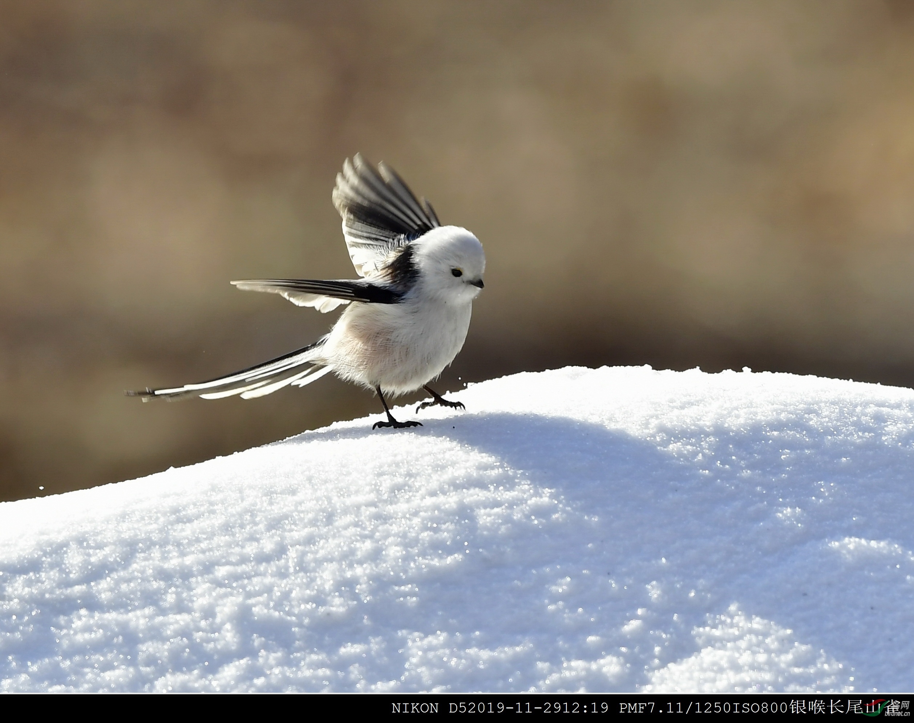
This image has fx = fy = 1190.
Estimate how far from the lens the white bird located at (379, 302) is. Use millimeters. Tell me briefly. The camera is separated from the white bird located at (379, 302) by 433 mm.
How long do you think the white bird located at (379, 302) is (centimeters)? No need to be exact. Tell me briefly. In real life, the white bird located at (379, 302) is about 13 cm long.
